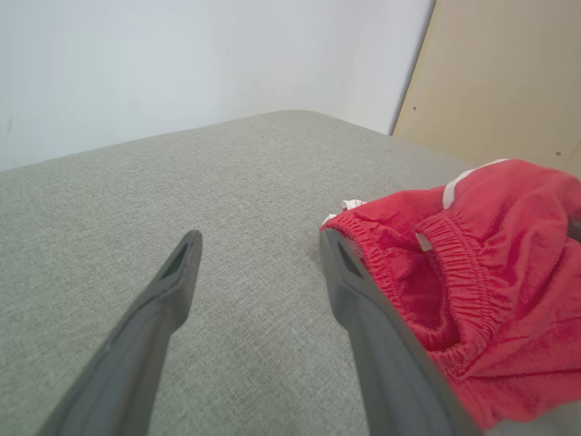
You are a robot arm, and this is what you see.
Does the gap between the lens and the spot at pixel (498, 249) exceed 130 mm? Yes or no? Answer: Yes
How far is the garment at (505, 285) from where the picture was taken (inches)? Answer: 6.1 in
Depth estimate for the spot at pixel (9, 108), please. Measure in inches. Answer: 13.9 in
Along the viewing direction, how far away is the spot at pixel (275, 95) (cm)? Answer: 73.0 cm
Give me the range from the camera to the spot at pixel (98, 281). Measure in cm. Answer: 15.3 cm
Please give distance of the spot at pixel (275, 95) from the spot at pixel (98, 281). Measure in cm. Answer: 67.3 cm
